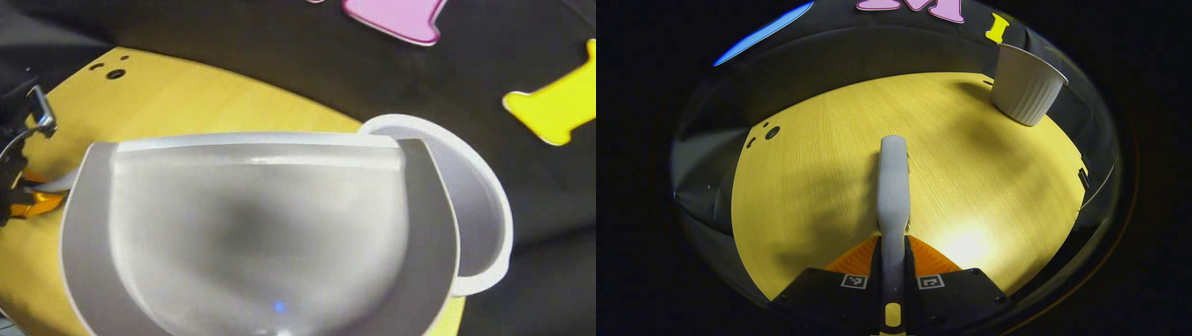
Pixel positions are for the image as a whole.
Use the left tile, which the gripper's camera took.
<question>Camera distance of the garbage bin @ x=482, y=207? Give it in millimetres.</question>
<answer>It's about 379 mm away.</answer>
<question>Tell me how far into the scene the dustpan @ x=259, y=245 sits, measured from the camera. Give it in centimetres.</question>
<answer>15.4 cm, roughly.</answer>
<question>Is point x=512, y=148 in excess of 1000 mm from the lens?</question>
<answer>No.</answer>
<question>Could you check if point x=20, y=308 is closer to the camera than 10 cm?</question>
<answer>No.</answer>
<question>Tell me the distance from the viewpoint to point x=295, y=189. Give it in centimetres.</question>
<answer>About 16.9 cm from the camera.</answer>
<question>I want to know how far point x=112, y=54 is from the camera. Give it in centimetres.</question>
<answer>The depth is 77.9 cm.</answer>
